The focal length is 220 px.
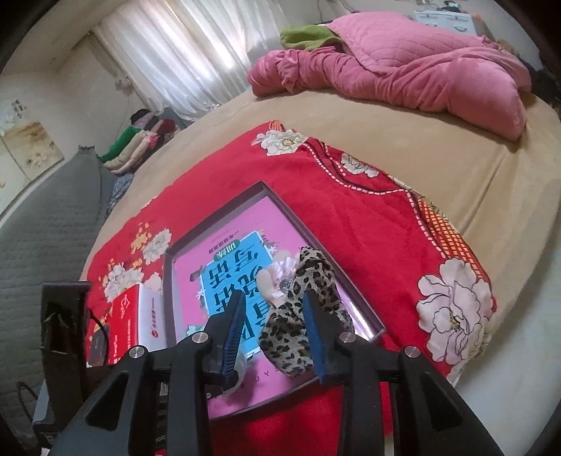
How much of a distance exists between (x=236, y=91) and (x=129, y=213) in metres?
2.23

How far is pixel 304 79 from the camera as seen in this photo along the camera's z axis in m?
0.70

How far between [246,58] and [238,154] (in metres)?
2.52

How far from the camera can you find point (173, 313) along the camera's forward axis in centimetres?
28.4

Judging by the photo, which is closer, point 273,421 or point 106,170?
point 273,421

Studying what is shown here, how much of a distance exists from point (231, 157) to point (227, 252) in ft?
1.05

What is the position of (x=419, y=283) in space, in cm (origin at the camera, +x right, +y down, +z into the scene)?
(13.8, 4.2, 17.2)

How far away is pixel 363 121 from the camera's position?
41.7cm

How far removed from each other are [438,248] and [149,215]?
2.318ft

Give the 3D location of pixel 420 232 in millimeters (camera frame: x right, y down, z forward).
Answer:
(160, -9, 202)

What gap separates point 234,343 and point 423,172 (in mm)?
323

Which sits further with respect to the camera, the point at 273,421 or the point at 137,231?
the point at 137,231

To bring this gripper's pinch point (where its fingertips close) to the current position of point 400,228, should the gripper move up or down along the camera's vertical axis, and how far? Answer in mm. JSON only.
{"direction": "up", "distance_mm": 49}

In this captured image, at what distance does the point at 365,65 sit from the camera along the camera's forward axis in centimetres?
41.8

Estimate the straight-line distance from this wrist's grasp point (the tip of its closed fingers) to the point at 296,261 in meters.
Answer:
0.10

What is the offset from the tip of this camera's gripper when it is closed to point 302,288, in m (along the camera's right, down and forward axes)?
(0.018, 0.000, 0.029)

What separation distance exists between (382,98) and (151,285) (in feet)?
2.24

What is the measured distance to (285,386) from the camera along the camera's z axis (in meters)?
0.17

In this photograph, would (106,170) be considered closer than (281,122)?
No

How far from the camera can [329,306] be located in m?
0.16

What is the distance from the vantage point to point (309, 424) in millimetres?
143

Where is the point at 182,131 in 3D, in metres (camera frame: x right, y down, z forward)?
(-0.738, -0.857, 1.449)

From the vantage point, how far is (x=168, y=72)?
5.712 ft

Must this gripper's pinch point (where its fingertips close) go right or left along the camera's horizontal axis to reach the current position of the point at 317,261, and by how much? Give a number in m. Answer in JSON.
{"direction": "right", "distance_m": 0.031}

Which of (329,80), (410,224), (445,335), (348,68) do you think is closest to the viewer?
(445,335)

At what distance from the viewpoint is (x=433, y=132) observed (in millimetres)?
289

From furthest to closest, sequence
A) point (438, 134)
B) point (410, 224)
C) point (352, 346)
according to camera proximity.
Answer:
point (438, 134), point (410, 224), point (352, 346)
